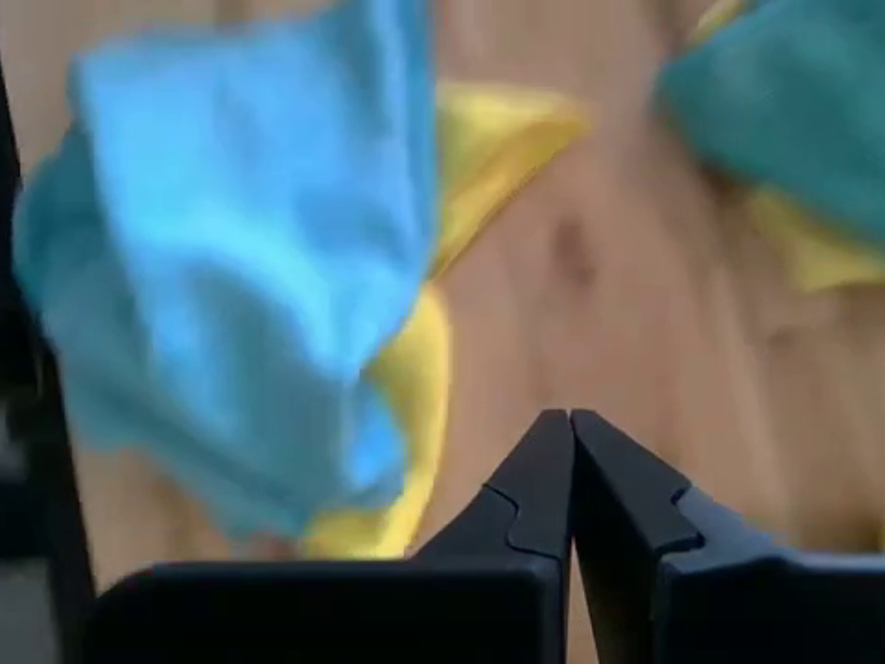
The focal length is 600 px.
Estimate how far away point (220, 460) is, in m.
0.20
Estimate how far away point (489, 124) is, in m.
0.26
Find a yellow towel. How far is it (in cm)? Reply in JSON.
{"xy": [509, 128], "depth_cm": 25.9}
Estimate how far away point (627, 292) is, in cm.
27.3
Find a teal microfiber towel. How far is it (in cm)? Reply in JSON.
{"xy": [225, 218], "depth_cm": 21.3}
